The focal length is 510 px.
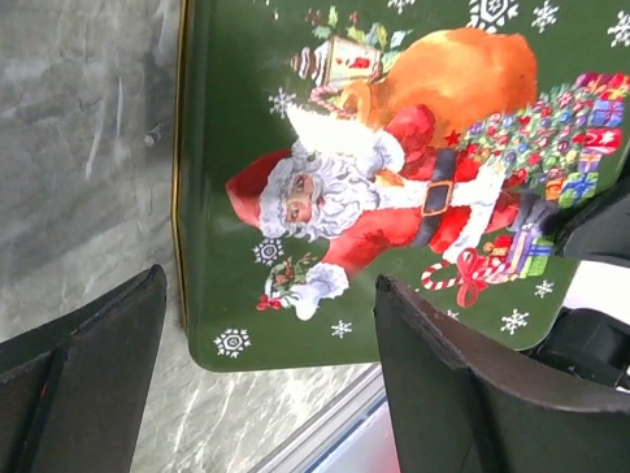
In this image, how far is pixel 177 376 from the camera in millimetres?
227

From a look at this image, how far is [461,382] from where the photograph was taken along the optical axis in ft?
0.260

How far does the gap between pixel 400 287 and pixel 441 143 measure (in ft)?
0.222

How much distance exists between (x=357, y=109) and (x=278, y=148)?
2.8 centimetres

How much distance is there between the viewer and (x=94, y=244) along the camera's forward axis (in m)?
0.160

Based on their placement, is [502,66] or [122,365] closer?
[122,365]

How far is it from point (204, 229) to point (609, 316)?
45.5 cm

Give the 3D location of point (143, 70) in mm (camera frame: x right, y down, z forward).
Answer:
(-50, -48, 144)

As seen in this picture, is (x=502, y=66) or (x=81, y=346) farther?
(x=502, y=66)

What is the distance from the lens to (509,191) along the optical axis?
0.197 m

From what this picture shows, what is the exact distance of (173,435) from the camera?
9.80 inches

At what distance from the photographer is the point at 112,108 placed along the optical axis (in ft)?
0.468

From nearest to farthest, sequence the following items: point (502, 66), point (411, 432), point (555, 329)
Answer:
point (411, 432) → point (502, 66) → point (555, 329)

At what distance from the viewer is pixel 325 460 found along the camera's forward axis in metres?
0.435

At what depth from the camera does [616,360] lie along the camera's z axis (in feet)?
1.507

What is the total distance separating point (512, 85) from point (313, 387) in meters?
0.245

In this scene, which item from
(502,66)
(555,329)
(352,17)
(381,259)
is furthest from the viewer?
(555,329)

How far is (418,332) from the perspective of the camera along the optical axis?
0.337ft

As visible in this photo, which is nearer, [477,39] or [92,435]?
[92,435]

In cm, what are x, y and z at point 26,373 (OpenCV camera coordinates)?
(-4.3, 2.0, 7.3)

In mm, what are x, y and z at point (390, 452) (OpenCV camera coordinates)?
(88, 252, 603)

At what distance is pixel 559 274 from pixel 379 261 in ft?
0.291
